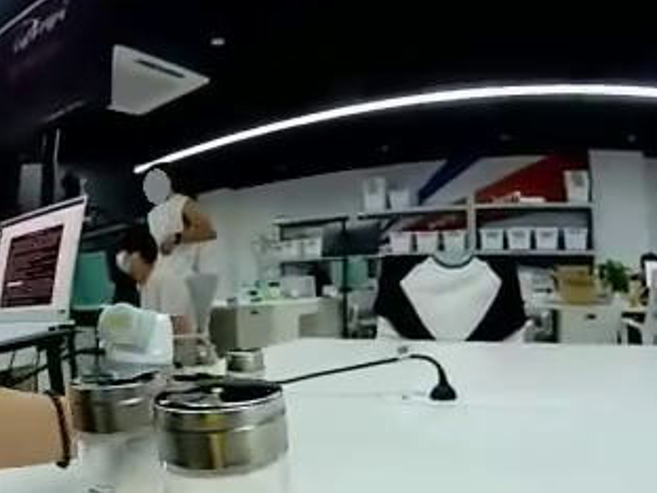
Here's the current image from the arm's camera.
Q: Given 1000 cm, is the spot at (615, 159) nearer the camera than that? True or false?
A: true
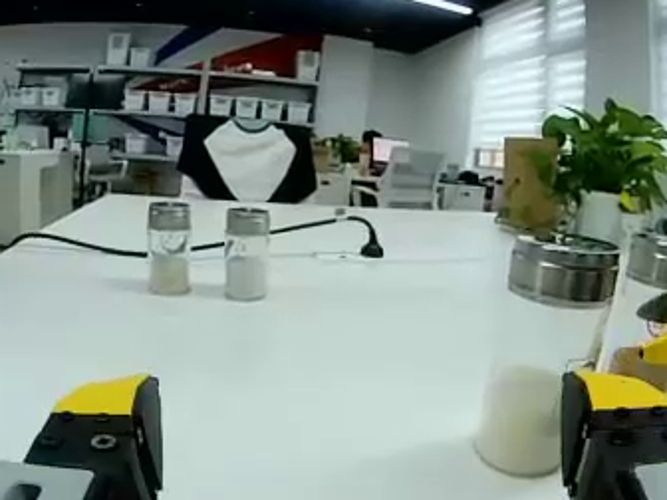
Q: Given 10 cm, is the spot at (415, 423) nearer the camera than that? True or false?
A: false
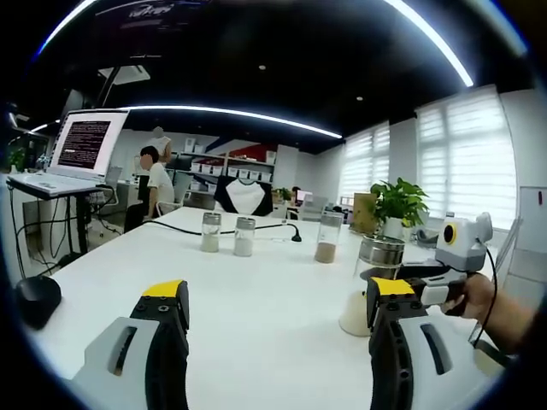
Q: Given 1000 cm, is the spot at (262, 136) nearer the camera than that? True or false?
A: true
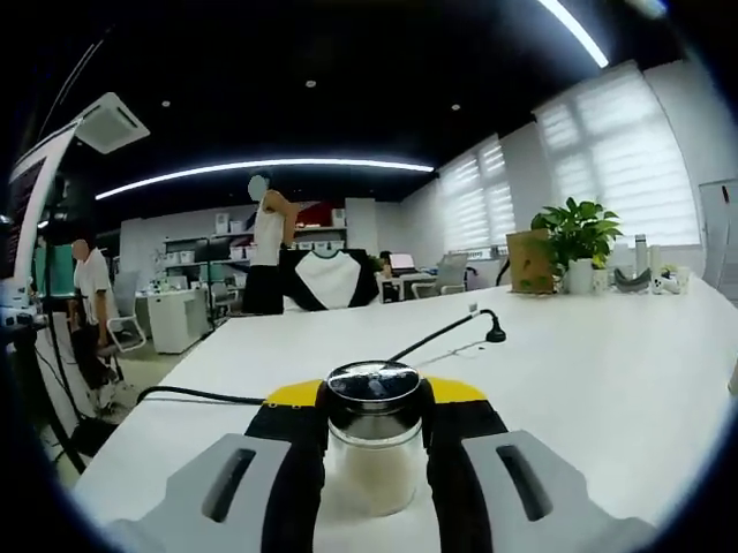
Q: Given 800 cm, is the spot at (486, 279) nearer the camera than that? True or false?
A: true
